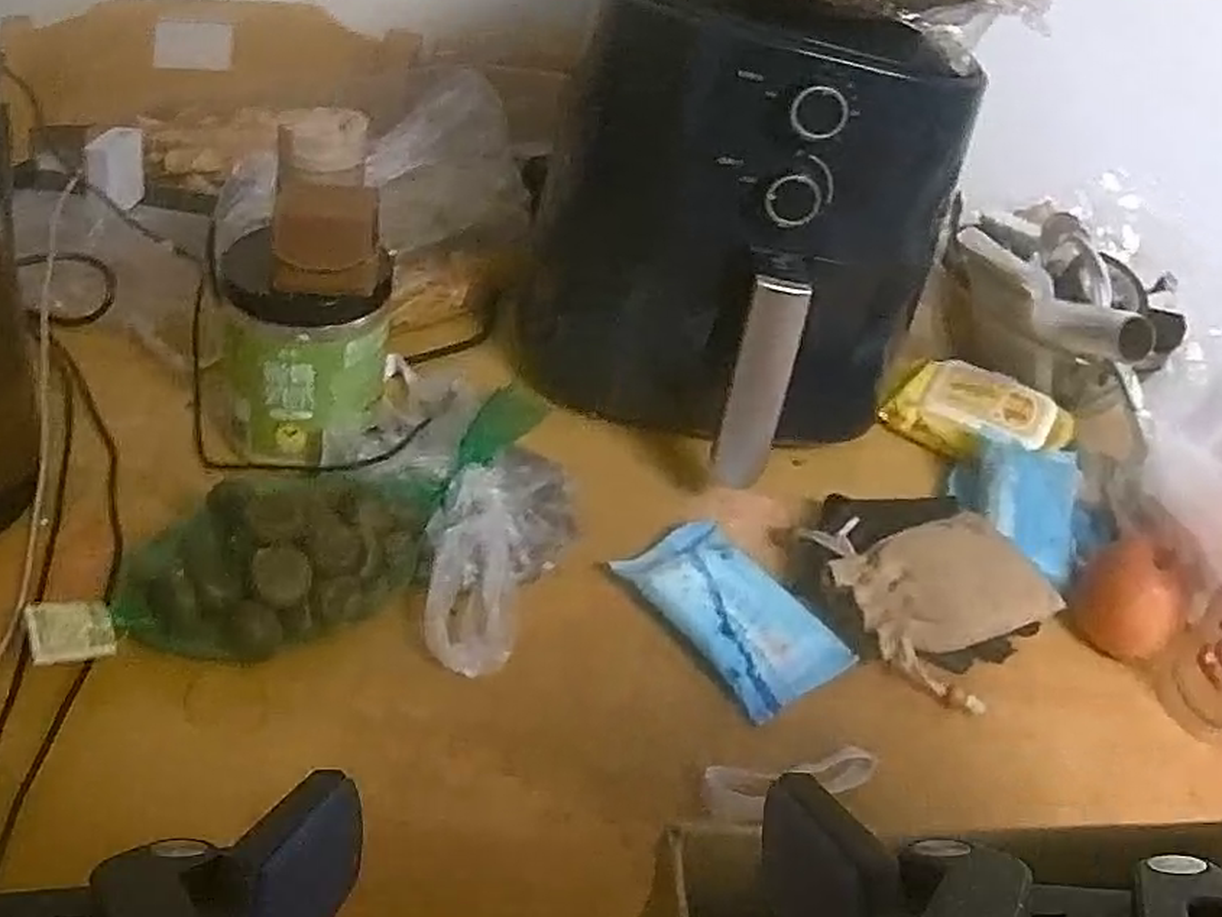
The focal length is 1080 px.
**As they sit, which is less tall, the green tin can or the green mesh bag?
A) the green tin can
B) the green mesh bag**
B

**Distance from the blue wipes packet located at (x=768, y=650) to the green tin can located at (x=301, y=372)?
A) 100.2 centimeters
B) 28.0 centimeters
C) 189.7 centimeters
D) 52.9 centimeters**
B

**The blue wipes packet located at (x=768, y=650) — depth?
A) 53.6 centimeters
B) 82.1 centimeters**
A

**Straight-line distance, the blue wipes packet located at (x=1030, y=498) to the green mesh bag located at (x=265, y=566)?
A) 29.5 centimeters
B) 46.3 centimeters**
B

